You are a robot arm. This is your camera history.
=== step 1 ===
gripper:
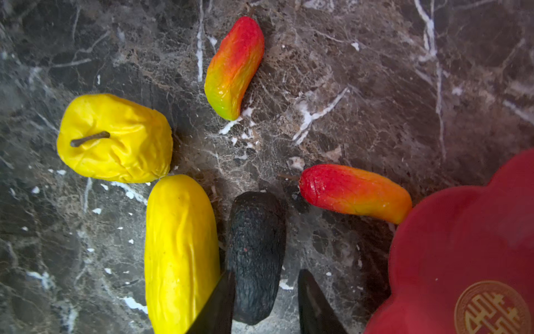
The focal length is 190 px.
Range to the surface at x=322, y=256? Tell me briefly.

Roughly 16.9 cm.

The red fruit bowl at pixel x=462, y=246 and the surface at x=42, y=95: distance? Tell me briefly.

Just about 42.4 cm.

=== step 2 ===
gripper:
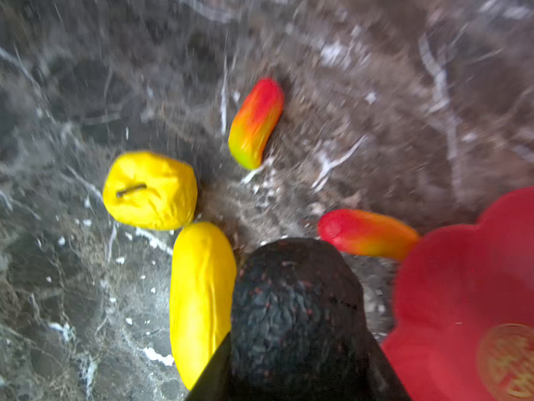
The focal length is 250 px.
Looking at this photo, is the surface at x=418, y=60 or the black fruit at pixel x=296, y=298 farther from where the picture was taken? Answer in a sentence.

I'd go with the surface at x=418, y=60.

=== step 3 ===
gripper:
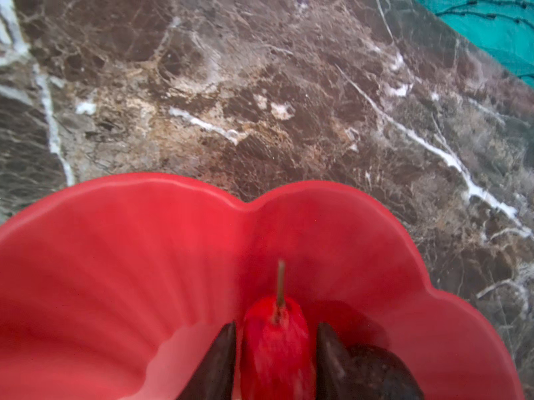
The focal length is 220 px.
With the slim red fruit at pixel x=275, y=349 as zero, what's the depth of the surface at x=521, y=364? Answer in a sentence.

That's about 8.2 cm.

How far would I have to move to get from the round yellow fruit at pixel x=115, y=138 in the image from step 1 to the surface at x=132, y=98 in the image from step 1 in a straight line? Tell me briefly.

Approximately 9.2 cm.

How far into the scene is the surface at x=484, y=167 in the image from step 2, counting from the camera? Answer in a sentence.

Its depth is about 21.3 cm.

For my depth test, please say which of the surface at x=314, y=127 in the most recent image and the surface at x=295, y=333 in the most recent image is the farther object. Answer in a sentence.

The surface at x=314, y=127 in the most recent image is the farther one.

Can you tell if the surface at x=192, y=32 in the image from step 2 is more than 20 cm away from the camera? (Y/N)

Y

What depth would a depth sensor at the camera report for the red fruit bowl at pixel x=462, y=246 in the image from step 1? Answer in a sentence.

It's 15.6 cm away.

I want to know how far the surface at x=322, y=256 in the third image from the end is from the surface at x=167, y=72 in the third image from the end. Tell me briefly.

Just about 22.7 cm.

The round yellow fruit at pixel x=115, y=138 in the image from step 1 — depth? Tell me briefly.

12.5 cm.

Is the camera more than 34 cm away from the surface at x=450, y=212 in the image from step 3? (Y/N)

N

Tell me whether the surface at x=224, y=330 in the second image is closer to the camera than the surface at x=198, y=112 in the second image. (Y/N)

Y

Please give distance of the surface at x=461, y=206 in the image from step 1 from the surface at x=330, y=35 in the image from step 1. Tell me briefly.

17.4 cm or so.

